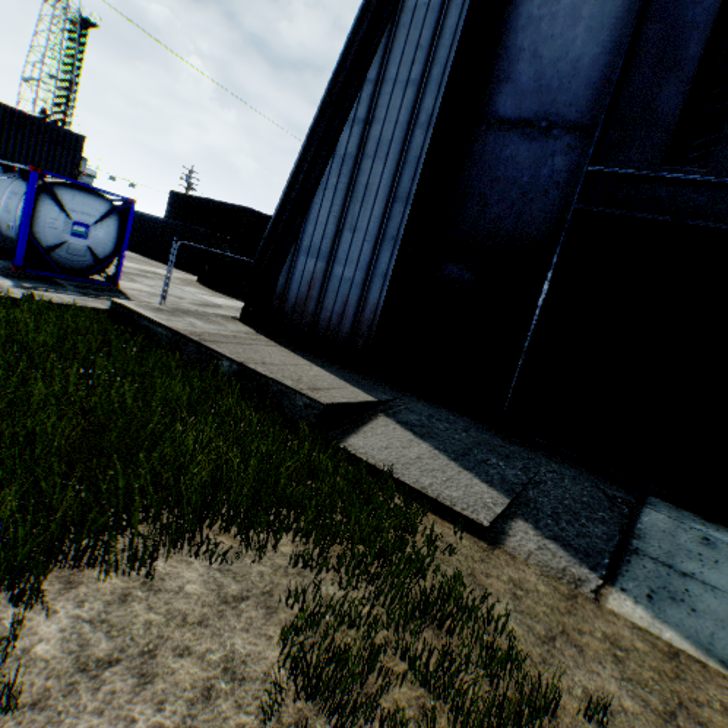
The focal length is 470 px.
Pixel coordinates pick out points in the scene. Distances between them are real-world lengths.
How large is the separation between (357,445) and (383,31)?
9.96 metres

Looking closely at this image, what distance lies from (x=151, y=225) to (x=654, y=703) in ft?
124

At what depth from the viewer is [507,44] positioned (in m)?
9.82

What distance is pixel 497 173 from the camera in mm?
9881

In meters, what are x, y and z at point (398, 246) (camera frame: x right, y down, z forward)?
(0.82, -2.72, 10.72)

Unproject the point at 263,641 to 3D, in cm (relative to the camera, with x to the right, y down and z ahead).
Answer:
(-70, 198, 341)

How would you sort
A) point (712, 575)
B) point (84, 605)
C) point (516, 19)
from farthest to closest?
point (516, 19), point (712, 575), point (84, 605)

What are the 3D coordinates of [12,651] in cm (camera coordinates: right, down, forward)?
(-200, 164, 282)

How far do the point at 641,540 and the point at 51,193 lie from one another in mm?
17047

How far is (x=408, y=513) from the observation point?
5609mm

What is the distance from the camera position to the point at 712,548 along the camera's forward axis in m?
5.95

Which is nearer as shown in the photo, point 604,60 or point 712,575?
point 712,575

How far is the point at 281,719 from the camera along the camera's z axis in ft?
9.39

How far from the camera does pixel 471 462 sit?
722 cm

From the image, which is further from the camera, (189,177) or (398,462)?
(189,177)

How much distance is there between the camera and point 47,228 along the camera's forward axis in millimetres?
14585

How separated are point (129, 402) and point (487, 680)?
4.85m

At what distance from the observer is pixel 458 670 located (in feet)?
10.9

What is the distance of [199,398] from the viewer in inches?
272

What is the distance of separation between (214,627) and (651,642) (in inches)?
167

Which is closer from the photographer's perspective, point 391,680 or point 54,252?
point 391,680

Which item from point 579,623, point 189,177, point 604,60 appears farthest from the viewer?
point 189,177

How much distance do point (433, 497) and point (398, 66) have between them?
9842 millimetres
